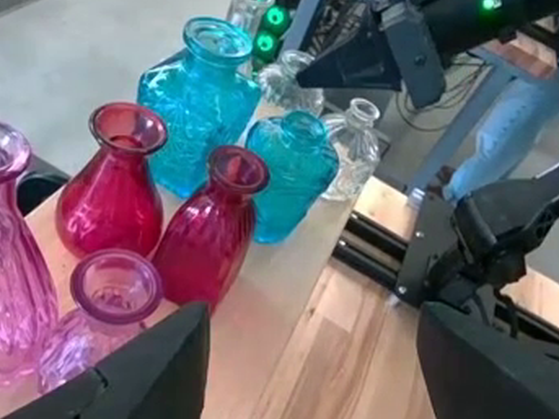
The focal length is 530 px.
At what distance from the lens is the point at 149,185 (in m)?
0.326

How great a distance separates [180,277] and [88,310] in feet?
0.390

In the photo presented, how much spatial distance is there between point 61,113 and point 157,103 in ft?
5.656

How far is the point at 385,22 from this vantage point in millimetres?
298

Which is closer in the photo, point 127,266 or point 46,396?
point 46,396

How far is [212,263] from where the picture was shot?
0.319 m

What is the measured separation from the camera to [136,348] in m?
0.081

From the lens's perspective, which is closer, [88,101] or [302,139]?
[302,139]

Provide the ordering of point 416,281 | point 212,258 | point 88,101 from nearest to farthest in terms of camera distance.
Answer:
point 212,258
point 416,281
point 88,101

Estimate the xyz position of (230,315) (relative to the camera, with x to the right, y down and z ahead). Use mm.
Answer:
(-34, 73, 358)

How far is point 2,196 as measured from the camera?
0.675ft

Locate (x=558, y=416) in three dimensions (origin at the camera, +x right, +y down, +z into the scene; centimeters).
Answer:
(3.4, 2.5, 6.3)

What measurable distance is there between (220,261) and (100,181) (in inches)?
3.37

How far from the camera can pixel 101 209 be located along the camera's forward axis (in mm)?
319

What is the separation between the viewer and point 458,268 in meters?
0.592

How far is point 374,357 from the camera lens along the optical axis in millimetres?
558

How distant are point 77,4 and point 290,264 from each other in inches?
95.00

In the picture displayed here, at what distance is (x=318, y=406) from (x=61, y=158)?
4.953ft

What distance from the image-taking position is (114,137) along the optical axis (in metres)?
0.302

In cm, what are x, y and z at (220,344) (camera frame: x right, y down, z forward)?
(-3.8, 8.8, 34.0)

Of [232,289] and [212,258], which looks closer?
[212,258]

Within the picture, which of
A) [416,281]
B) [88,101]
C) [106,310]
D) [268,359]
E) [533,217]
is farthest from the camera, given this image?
[88,101]

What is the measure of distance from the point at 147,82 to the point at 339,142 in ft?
0.575
